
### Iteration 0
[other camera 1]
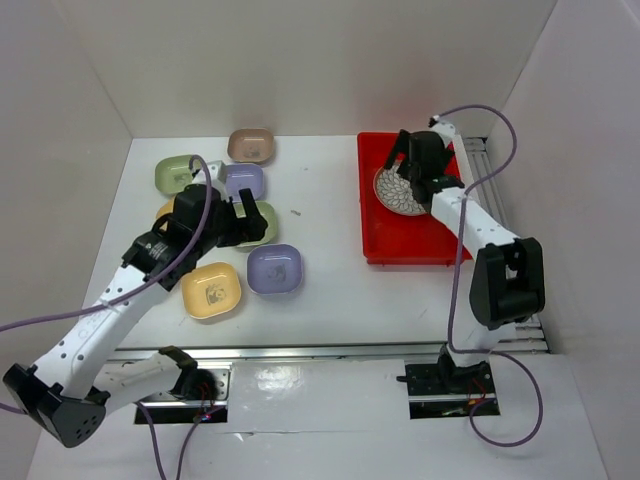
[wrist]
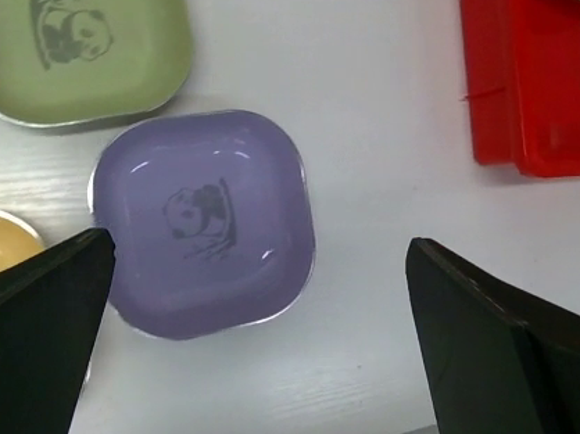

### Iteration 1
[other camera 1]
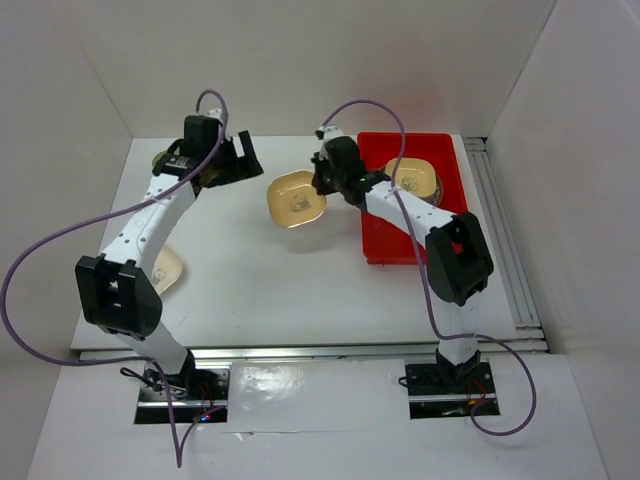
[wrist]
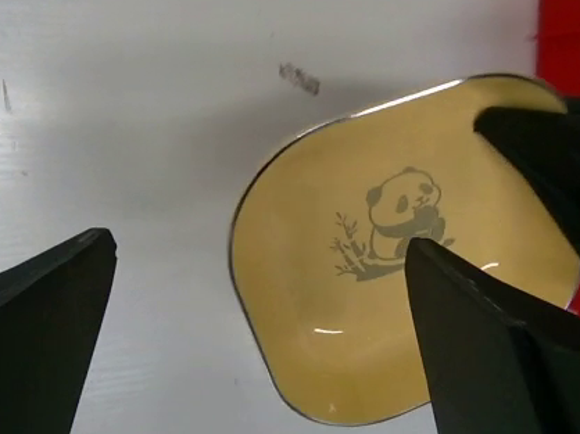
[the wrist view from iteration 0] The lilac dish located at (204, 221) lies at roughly 388mm from the camera.
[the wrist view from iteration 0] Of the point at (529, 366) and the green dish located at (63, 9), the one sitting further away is the green dish located at (63, 9).
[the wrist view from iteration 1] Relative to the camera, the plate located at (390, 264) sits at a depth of 248mm.
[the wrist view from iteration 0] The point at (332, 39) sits 426mm from the camera.
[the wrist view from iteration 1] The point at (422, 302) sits 136mm from the camera.
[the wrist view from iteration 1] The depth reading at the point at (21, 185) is 301mm.
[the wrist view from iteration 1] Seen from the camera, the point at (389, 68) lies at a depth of 373mm.
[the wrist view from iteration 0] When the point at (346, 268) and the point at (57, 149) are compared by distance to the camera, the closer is the point at (57, 149).
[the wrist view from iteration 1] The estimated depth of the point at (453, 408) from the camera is 113mm.
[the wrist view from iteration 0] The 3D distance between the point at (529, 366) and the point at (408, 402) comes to 396mm.
